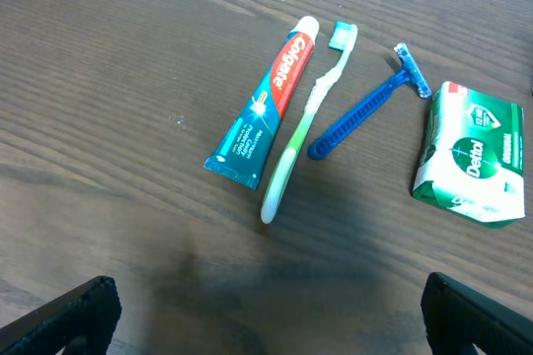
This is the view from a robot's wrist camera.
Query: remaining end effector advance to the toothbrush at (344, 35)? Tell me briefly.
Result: Roughly 21.1cm.
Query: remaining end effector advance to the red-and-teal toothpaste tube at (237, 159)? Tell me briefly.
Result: Roughly 10.9cm.
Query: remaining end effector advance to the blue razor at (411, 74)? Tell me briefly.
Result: Roughly 17.6cm.
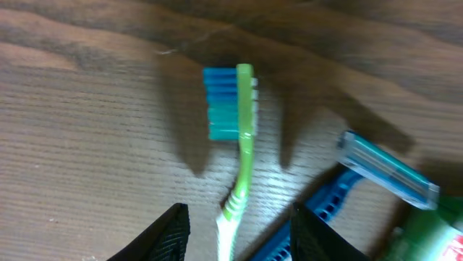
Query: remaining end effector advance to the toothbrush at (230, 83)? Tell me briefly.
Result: Roughly 1.4cm.
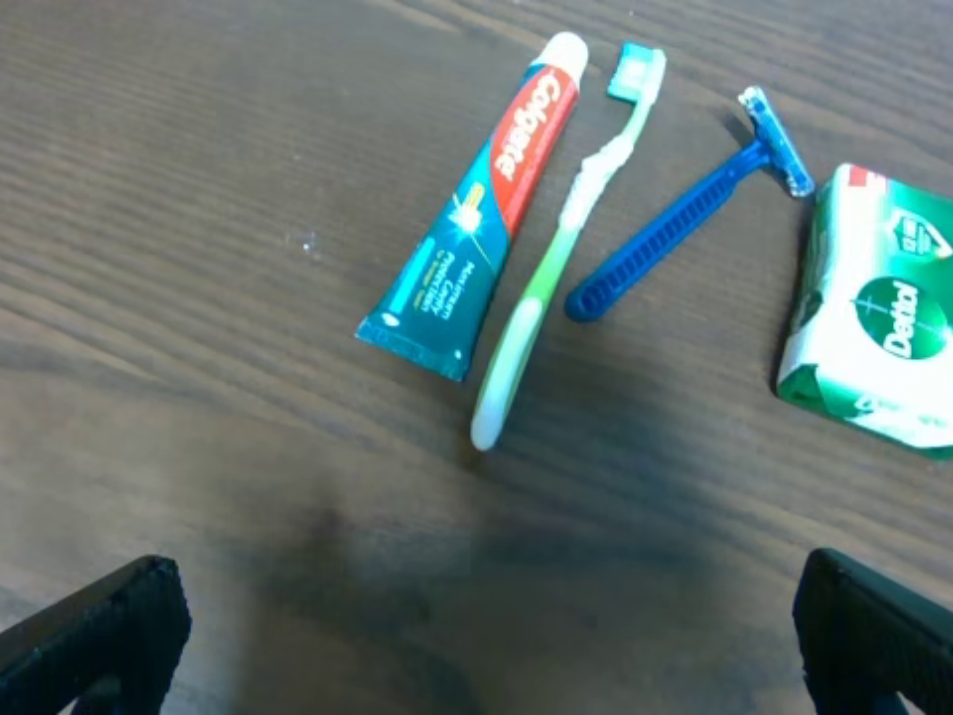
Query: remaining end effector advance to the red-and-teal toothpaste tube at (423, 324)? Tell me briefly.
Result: Roughly 10.8cm.
